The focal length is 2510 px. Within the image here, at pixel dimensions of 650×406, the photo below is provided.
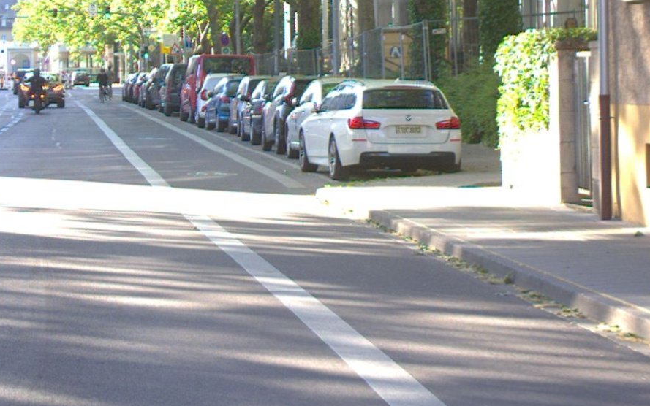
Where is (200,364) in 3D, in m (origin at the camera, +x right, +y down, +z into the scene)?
(-0.63, 0.81, 12.70)

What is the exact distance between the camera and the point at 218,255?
791 inches

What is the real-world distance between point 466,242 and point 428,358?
8.64 metres

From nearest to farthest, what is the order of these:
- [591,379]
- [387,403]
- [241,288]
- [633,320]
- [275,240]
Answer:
[387,403] < [591,379] < [633,320] < [241,288] < [275,240]

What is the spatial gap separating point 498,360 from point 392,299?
3.57 m

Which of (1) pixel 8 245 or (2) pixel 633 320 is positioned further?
(1) pixel 8 245

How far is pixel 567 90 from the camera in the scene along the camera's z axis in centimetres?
2608

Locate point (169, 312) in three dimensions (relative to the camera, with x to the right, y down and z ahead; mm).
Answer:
(-955, 669, 15402)

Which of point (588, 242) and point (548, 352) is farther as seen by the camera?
point (588, 242)

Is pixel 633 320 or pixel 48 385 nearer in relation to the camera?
pixel 48 385

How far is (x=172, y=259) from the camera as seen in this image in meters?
19.5

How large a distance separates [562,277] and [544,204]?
24.3 feet

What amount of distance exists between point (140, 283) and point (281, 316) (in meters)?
2.44

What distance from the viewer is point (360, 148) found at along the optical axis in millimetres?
36244

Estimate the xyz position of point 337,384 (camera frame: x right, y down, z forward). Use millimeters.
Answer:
(58, 848, 11869)

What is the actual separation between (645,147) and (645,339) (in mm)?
8679

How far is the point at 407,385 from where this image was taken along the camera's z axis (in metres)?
11.8

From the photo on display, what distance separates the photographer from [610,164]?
24.9 meters

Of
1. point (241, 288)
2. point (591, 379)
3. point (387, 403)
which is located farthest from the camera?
point (241, 288)

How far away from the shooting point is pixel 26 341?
44.2 feet

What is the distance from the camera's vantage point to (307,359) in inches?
507

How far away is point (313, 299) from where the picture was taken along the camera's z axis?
635 inches

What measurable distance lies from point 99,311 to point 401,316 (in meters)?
1.82
